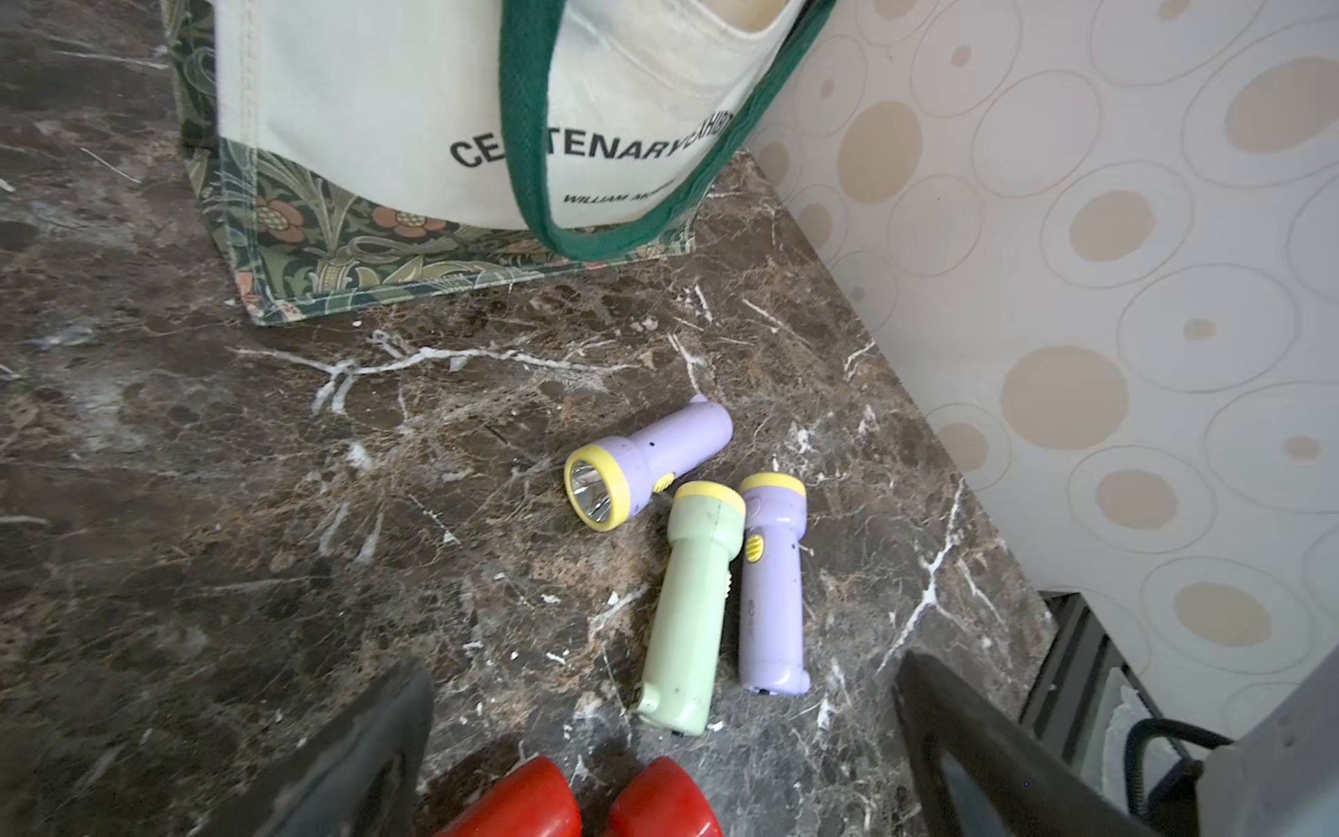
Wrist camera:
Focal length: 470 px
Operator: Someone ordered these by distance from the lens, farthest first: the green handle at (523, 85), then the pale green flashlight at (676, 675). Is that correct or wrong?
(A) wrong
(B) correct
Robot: (A) wrong
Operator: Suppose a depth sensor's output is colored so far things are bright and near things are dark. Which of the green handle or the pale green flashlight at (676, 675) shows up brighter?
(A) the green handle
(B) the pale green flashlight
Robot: (B) the pale green flashlight
